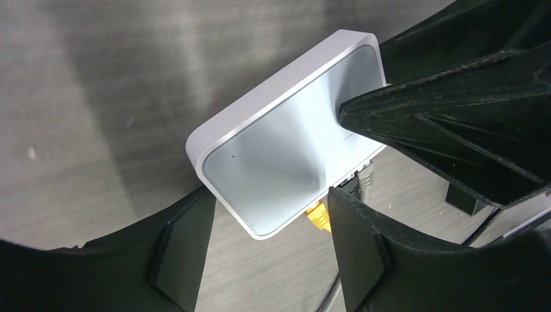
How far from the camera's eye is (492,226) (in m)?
0.392

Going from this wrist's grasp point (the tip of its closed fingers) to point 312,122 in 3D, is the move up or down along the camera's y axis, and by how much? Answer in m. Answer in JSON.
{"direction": "up", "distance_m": 0.034}

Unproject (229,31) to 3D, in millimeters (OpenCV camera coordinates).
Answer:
(-20, -53, 119)

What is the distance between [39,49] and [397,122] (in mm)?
138

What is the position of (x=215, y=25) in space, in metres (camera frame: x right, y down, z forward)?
(-0.025, -0.054, 0.116)

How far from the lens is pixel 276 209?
0.478 ft

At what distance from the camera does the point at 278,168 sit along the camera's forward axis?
135 mm

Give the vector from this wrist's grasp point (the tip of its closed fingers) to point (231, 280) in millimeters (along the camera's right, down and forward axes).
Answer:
(-27, 66, 41)

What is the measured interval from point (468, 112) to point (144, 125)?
13.0 cm

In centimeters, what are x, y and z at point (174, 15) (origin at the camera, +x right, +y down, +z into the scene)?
(-3.9, -5.4, 10.7)

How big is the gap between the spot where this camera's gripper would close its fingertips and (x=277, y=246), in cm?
6.5

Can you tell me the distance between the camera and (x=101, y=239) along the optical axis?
0.257 feet

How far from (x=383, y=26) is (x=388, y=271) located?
5.33 inches

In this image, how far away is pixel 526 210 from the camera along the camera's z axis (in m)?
0.426

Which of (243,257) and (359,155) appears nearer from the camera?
(359,155)

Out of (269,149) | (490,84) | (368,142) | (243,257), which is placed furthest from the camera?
(243,257)

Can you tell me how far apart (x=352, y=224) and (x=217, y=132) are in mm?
65

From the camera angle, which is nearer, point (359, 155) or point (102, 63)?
point (102, 63)

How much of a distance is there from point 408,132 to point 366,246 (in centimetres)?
6.3

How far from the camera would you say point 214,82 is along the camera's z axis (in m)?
0.126

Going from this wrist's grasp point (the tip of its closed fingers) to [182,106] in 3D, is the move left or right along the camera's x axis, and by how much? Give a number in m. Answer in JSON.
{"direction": "left", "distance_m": 0.038}

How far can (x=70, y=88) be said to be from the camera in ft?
0.337

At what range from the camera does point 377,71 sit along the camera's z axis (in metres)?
0.137

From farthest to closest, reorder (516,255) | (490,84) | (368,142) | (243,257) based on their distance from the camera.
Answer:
(243,257)
(368,142)
(490,84)
(516,255)

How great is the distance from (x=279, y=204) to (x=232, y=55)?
0.075 m

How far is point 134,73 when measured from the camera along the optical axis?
0.361 ft
